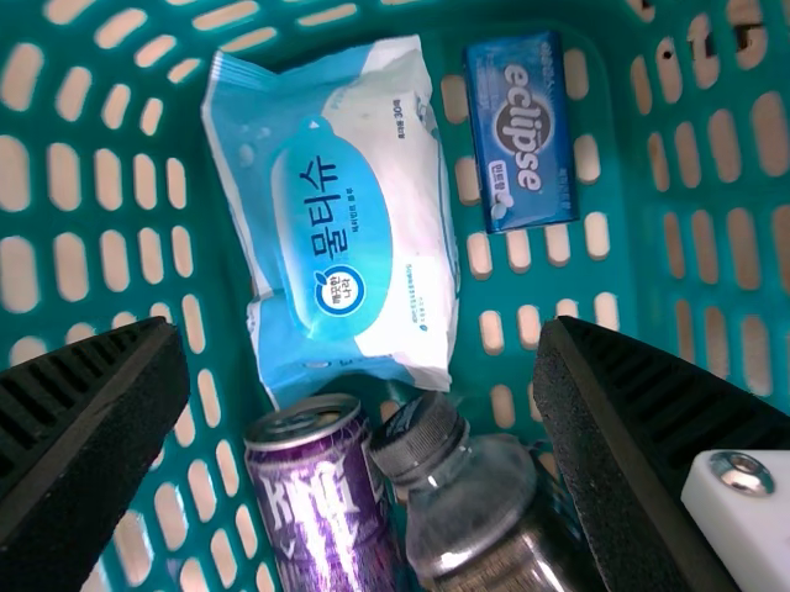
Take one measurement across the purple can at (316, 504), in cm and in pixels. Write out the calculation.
True size ≈ 5.2 cm
Edge pixels: (263, 519), (384, 486)
Apparent size = √((384 − 263)² + (519 − 486)²) = 125 px
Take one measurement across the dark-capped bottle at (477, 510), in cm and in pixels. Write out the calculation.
True size ≈ 6.1 cm
Edge pixels: (406, 552), (538, 475)
Apparent size = √((538 − 406)² + (552 − 475)²) = 153 px
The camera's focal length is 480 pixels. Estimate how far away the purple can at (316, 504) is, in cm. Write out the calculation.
Depth = focal length × true size ÷ apparent size = 480 × 5.2 ÷ 125 = 20.0 cm
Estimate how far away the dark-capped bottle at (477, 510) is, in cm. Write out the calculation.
Depth = focal length × true size ÷ apparent size = 480 × 6.1 ÷ 153 = 19.1 cm
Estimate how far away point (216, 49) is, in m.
0.19
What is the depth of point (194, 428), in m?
0.20
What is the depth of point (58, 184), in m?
0.16
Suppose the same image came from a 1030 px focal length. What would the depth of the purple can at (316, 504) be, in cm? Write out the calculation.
Depth = focal length × true size ÷ apparent size = 1030 × 5.2 ÷ 125 = 42.8 cm
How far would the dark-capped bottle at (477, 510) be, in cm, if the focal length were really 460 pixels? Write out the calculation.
Depth = focal length × true size ÷ apparent size = 460 × 6.1 ÷ 153 = 18.3 cm
